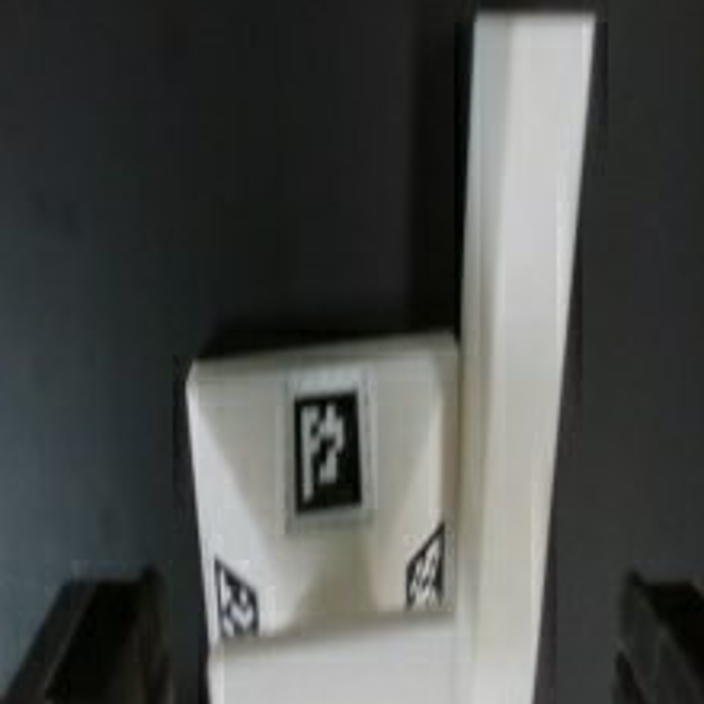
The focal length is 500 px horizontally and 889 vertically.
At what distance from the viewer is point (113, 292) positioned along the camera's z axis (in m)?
0.158

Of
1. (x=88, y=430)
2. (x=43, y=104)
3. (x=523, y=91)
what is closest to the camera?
(x=523, y=91)

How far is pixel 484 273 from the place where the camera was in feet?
0.470

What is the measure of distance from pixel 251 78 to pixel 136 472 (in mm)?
83

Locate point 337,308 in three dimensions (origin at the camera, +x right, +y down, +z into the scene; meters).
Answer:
(-0.005, -0.008, 0.165)

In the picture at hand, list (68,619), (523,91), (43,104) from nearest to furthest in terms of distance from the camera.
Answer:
(68,619)
(523,91)
(43,104)

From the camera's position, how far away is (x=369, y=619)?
120 millimetres

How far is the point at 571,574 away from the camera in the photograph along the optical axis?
0.194 meters

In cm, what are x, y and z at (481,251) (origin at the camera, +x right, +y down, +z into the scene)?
(3.7, -1.6, 14.5)

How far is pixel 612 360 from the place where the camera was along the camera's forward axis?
176 millimetres

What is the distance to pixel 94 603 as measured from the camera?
76mm

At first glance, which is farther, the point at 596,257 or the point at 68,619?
the point at 596,257

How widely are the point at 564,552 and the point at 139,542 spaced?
15.5cm

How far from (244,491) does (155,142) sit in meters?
0.064

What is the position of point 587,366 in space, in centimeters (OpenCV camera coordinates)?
(8.2, 0.3, 17.6)

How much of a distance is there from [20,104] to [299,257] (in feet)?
0.269

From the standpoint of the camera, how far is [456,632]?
12.0 centimetres

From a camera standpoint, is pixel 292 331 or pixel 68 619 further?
pixel 292 331

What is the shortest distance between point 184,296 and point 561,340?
11.3 cm

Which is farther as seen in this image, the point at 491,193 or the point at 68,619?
the point at 491,193

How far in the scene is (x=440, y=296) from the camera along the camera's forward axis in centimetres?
16.6

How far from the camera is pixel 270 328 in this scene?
16.4cm

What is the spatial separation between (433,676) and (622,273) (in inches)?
4.13
